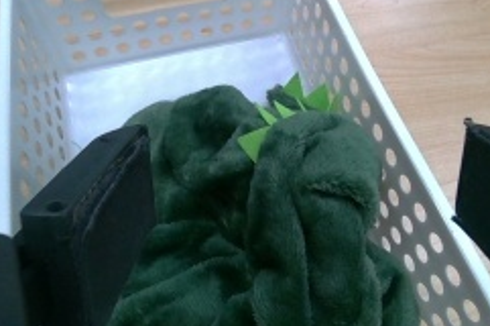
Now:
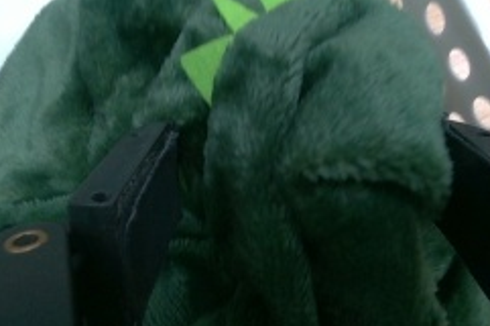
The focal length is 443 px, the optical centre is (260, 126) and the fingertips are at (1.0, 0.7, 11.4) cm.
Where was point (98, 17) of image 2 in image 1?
[183, 118]
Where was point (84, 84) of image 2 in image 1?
[166, 157]
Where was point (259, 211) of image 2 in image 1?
[281, 208]
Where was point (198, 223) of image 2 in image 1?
[231, 245]
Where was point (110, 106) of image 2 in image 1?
[187, 168]
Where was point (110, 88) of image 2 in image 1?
[186, 159]
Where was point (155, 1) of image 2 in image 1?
[220, 111]
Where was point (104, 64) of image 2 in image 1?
[183, 144]
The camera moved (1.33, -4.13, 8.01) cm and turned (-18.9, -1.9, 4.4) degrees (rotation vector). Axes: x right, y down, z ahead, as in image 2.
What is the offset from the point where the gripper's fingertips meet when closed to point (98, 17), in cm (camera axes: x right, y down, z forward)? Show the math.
In image 1: (183, 118)
Lens distortion: small
Without the rotation = (183, 118) rotated by (18.9, 1.9, -4.4) degrees = (188, -28)
Parallax in x = 188 - 98 = 90 px
Pixels from centre = 188 - 260 = -72 px
Depth = (focal length * move right - pixels from centre * move ahead) / parallax = (443 * 1.33 - (-72) * 8.01) / 90 = (589.19 - (-576.72)) / 90 = 1165.91 / 90 = 13.0 cm
Right of the camera = (x - centre x) * depth / focal length = (98 - 260) * 13.0 / 443 = -4.8 cm
Down from the camera = (y - centre y) * depth / focal length = (17 - 126) * 13.0 / 443 = -3.2 cm
From the fingertips = (right, down, depth) - fingertips = (-4.8, -3.2, 13.0) - (1.0, 0.7, 11.4) = (-5.8, -3.9, 1.6) cm
If I closed now, would that point be between the fingertips? no
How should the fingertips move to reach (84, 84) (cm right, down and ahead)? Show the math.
In image 1: (166, 157)
Lens distortion: small
Without the rotation = (166, 157) rotated by (18.9, 1.9, -4.4) degrees = (176, 15)
Parallax in x = 176 - 84 = 92 px
Pixels from centre = 176 - 260 = -84 px
Depth = (focal length * move right - pixels from centre * move ahead) / parallax = (443 * 1.33 - (-84) * 8.01) / 92 = (589.19 - (-672.84)) / 92 = 1262.03 / 92 = 13.7 cm
Right of the camera = (x - centre x) * depth / focal length = (84 - 260) * 13.7 / 443 = -5.4 cm
Down from the camera = (y - centre y) * depth / focal length = (84 - 126) * 13.7 / 443 = -1.3 cm
From the fingertips = (right, down, depth) - fingertips = (-5.4, -1.3, 13.7) - (1.0, 0.7, 11.4) = (-6.4, -2.0, 2.3) cm
If I closed now, would that point be between the fingertips? no
